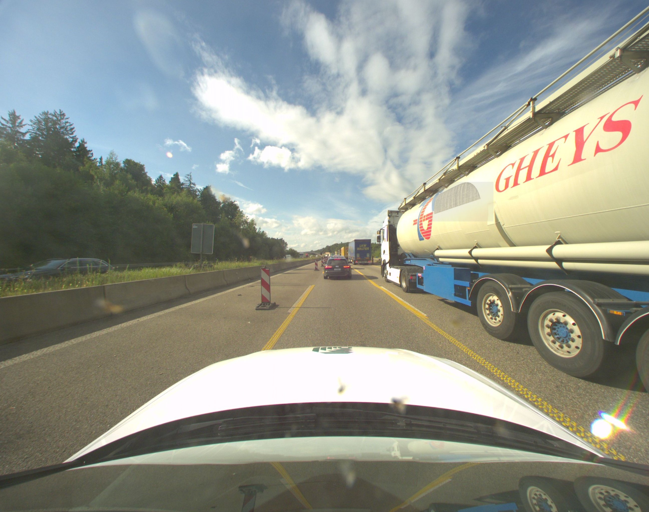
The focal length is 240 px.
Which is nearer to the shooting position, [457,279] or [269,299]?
[457,279]

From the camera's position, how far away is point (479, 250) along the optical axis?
493 cm

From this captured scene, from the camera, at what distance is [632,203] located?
7.89ft

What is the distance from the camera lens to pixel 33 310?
4997mm

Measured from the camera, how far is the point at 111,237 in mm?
30027

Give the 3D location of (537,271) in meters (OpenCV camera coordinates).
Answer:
(3.55, 0.29, 4.14)

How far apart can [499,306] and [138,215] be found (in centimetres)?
4258

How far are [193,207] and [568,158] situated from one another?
5286 centimetres

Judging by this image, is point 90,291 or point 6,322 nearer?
point 6,322

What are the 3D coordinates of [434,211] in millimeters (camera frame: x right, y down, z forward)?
(2973, -1208, 6856)

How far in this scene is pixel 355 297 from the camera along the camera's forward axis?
28.7 feet

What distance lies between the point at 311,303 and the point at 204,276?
656 cm

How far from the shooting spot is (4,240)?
20.6 m

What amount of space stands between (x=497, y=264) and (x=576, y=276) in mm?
1209

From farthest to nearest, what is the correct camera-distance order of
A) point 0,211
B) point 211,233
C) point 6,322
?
point 0,211 > point 211,233 > point 6,322

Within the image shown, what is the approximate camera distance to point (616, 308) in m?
2.54

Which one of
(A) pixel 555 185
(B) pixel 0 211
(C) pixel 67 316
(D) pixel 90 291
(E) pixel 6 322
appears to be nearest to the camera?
(A) pixel 555 185

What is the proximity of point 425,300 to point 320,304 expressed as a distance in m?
3.52

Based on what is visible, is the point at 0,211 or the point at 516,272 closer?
the point at 516,272

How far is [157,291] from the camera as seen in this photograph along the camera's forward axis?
334 inches

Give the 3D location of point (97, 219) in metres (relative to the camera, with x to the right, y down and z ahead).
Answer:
(-27.10, -4.03, 28.42)

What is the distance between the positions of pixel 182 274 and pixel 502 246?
11086 mm

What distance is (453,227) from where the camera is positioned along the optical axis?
589 cm
